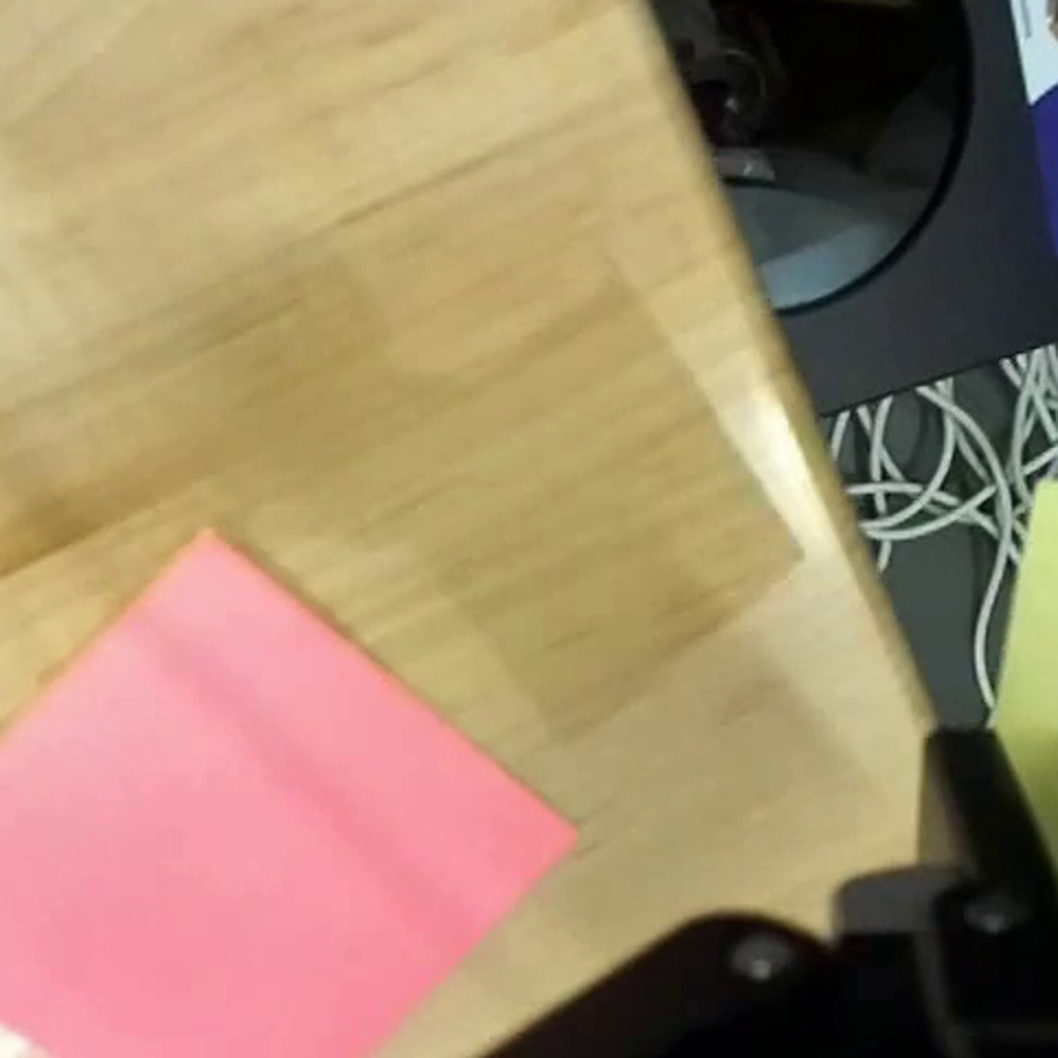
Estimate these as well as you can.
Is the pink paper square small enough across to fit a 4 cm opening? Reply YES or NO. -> NO
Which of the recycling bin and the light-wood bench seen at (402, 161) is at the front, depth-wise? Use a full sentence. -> The nearer to the camera, of the recycling bin and the light-wood bench, is the light-wood bench.
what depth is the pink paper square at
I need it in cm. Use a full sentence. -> From where the picture was taken, the pink paper square is about 24.3 cm away.
